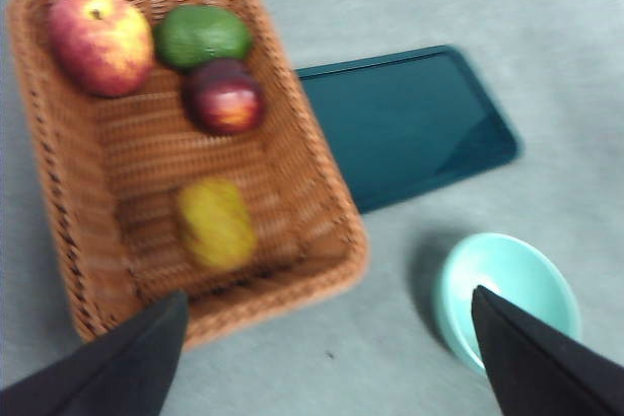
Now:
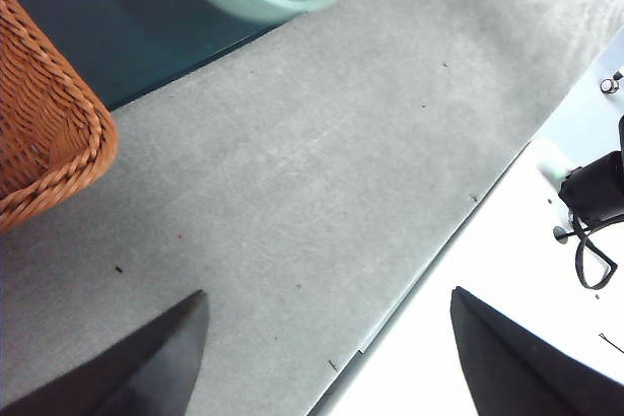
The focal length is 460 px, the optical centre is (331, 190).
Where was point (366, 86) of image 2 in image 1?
[557, 242]
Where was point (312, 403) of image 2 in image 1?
out of view
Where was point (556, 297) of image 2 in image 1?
out of view
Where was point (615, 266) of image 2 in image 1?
out of view
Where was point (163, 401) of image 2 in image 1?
on the gripper
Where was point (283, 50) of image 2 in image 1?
[489, 193]
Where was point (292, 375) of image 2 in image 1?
out of view
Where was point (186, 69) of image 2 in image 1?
[409, 196]
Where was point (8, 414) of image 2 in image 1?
on the gripper
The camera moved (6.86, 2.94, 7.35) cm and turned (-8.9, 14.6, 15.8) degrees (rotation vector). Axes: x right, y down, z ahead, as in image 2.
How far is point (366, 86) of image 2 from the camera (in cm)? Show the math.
Match in image 1: (557, 242)
Lens distortion: small
With the camera's turn undone = (557, 242) rotated by (8.9, -14.6, -15.8) degrees = (422, 126)
Disparity in x = 422 − 366 = 56 px
Pixels from centre = 422 − 331 = 91 px
Depth = (focal length × move right − pixels from centre × move ahead) ÷ disparity = (460 × 6.86 − 91 × 7.35) ÷ 56 = (3155.6 − 668.85) ÷ 56 = 2486.75 ÷ 56 = 44.4 cm
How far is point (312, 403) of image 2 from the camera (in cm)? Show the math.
Match in image 1: out of view, so can't triangulate
Depth by eye ≈ 31.3 cm
